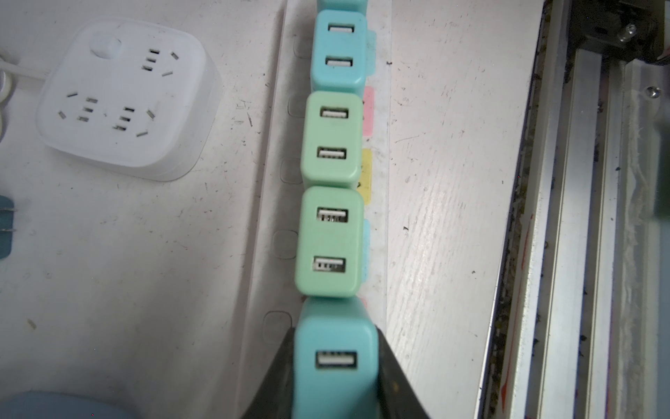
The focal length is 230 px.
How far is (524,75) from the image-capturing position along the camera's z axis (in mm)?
199

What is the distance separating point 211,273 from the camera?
16.1cm

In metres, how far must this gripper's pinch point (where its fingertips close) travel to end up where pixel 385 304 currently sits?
0.048

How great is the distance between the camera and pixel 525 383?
0.504 ft

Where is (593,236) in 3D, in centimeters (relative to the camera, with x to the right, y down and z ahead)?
(19.3, 2.3, 17.5)

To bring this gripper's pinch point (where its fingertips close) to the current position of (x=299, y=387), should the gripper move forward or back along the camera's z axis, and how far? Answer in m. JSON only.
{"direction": "back", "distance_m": 0.026}

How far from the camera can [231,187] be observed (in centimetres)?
17.2

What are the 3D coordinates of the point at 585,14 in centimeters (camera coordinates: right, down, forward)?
(21.7, -15.3, 20.2)

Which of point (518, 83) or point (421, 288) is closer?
point (421, 288)

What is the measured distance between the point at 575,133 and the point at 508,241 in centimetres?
10.2

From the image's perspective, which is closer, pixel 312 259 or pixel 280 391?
pixel 280 391

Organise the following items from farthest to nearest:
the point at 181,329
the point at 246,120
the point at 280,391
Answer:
the point at 246,120, the point at 181,329, the point at 280,391

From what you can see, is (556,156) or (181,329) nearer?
(181,329)

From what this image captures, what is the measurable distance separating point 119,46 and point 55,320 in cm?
17.3

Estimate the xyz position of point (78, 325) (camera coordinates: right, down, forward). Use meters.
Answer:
(-0.165, 0.074, 0.152)

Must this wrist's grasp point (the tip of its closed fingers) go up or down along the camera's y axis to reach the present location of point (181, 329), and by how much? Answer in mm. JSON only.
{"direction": "down", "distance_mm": 25}

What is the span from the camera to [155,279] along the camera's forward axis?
0.522 ft

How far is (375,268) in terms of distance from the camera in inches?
5.28

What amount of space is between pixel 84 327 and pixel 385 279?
0.195m

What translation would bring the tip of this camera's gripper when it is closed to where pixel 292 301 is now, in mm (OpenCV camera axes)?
(-22, -1, 36)

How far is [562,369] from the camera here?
155mm

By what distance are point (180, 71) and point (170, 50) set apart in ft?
0.057

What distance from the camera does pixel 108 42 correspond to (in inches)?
6.13

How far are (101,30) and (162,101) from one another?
7.1 centimetres

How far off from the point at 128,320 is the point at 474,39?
0.332 m

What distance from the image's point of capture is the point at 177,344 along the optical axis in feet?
0.498

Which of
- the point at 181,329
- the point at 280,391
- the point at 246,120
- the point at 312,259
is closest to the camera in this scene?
the point at 280,391
